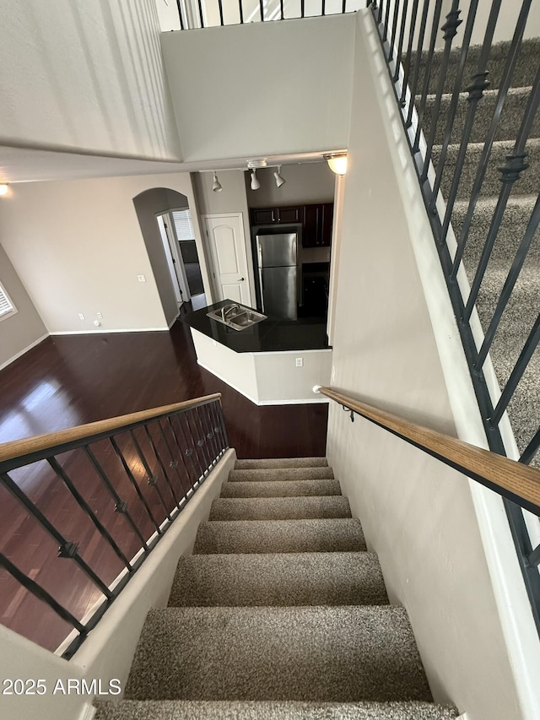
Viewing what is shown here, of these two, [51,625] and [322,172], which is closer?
[51,625]

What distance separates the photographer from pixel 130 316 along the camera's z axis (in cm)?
609

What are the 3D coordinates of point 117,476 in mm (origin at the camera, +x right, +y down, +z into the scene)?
(-1572, 1202, 3221)

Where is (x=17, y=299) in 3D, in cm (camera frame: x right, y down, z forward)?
(-470, -113, 580)

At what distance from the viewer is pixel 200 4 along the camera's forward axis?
5.70 feet

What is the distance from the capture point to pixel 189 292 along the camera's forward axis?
294 inches

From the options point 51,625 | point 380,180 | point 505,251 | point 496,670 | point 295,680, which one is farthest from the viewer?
point 51,625

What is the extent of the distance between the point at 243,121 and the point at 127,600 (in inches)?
96.2

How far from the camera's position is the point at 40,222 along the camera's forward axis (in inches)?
210

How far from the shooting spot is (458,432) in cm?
73

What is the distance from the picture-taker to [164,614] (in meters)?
1.10

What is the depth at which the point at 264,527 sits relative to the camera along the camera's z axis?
1.73 metres

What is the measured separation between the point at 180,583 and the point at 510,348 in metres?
1.52

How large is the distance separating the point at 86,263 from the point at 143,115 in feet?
16.1

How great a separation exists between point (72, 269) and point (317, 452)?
17.7 feet

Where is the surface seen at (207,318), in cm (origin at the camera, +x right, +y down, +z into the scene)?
(-93, -61, 462)

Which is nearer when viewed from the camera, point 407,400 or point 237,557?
point 407,400

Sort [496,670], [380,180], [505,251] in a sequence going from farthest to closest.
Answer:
[380,180] > [505,251] > [496,670]

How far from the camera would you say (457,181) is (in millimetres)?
818

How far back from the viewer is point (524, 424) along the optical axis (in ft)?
2.53

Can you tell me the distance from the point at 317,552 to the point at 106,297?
5936mm

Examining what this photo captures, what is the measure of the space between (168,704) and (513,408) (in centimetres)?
112

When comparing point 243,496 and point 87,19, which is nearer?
point 87,19
